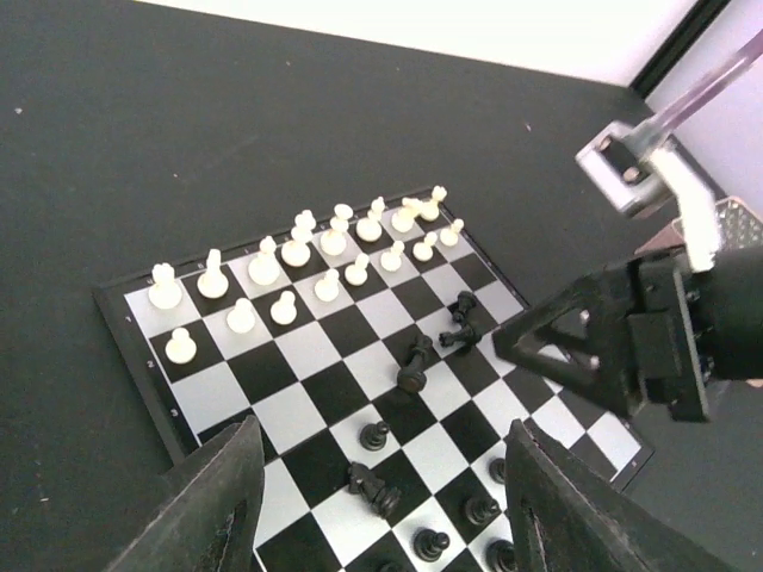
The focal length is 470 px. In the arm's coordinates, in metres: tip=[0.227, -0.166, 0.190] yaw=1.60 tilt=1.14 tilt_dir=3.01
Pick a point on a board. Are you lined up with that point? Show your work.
Board: pixel (314, 375)
Where the gripper would land if lowered vertically: (268, 562)
Error right in the image ≈ 0.012 m
Error up in the image ≈ 0.100 m
Image right, in the arm's axes = (cos(yaw), sin(yaw)) = (cos(1.60), sin(1.60)) = (-0.029, 1.000)
Image up, in the arm's axes = (-sin(yaw), cos(yaw)) = (-1.000, -0.029)
Move = error right × image right + error up × image up = 0.012 × (-0.029, 1.000) + 0.100 × (-1.000, -0.029) = (-0.100, 0.009) m
Goal = tip + move = (0.227, -0.166) + (-0.100, 0.009) = (0.127, -0.157) m
Length of the move = √((-0.100)² + 0.009²) = 0.100 m
Lined up (within 0.02 m)? 0.100 ≥ 0.02, so no
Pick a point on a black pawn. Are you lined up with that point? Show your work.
Black pawn: pixel (430, 542)
Where the gripper would land if lowered vertically: (268, 562)
Error right in the image ≈ 0.079 m
Error up in the image ≈ 0.012 m
Image right, in the arm's axes = (cos(yaw), sin(yaw)) = (cos(1.60), sin(1.60)) = (-0.029, 1.000)
Image up, in the arm's axes = (-sin(yaw), cos(yaw)) = (-1.000, -0.029)
Move = error right × image right + error up × image up = 0.079 × (-0.029, 1.000) + 0.012 × (-1.000, -0.029) = (-0.014, 0.079) m
Goal = tip + move = (0.227, -0.166) + (-0.014, 0.079) = (0.213, -0.087) m
Length of the move = √((-0.014)² + 0.079²) = 0.080 m
Lined up (within 0.02 m)? 0.080 ≥ 0.02, so no
